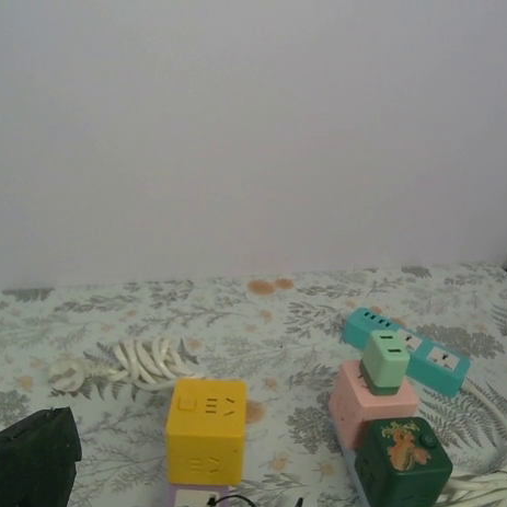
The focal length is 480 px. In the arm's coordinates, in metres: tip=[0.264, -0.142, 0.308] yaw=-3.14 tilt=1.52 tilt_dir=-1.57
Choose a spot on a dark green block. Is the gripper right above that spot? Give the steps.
Dark green block: pixel (402, 460)
Spot straight below the gripper: below the picture
Gap right in the picture ≈ 0.125 m
Gap up in the picture ≈ 0.185 m
Picture right, in the arm's axes = (cos(yaw), sin(yaw)) = (cos(-3.14), sin(-3.14)) = (-1.000, -0.002)
Picture up, in the arm's axes = (-sin(yaw), cos(yaw)) = (0.002, -1.000)
Move = gap right × picture right + gap up × picture up = 0.125 × (-1.000, -0.002) + 0.185 × (0.002, -1.000) = (-0.125, -0.185) m
Target = tip + move = (0.264, -0.142) + (-0.125, -0.185) = (0.139, -0.327) m
Length of the move = √((-0.125)² + (-0.185)²) = 0.223 m
Lined up (within 0.02 m)? 0.223 ≥ 0.02, so no
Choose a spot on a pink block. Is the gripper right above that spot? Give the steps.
Pink block: pixel (357, 407)
Spot straight below the gripper: below the picture
Gap right in the picture ≈ 0.097 m
Gap up in the picture ≈ 0.241 m
Picture right, in the arm's axes = (cos(yaw), sin(yaw)) = (cos(-3.14), sin(-3.14)) = (-1.000, -0.002)
Picture up, in the arm's axes = (-sin(yaw), cos(yaw)) = (0.002, -1.000)
Move = gap right × picture right + gap up × picture up = 0.097 × (-1.000, -0.002) + 0.241 × (0.002, -1.000) = (-0.097, -0.241) m
Target = tip + move = (0.264, -0.142) + (-0.097, -0.241) = (0.167, -0.383) m
Length of the move = √((-0.097)² + (-0.241)²) = 0.260 m
Lined up (within 0.02 m)? 0.260 ≥ 0.02, so no
